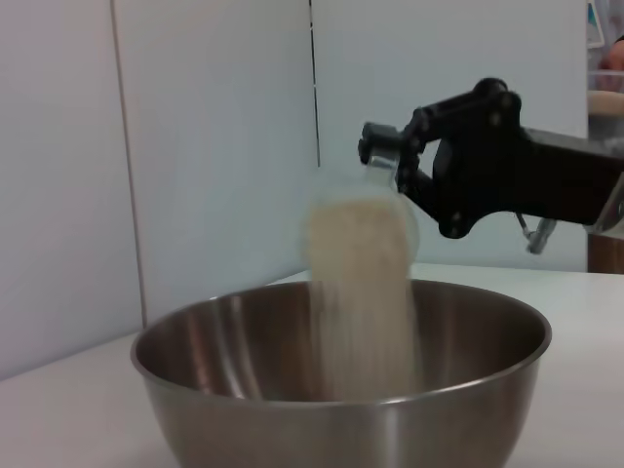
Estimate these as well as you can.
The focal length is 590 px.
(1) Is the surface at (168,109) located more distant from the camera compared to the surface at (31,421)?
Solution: yes
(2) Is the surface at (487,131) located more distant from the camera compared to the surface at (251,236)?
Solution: no
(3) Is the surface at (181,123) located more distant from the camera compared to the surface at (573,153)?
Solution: yes
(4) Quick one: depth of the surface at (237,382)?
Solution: 39.4 cm
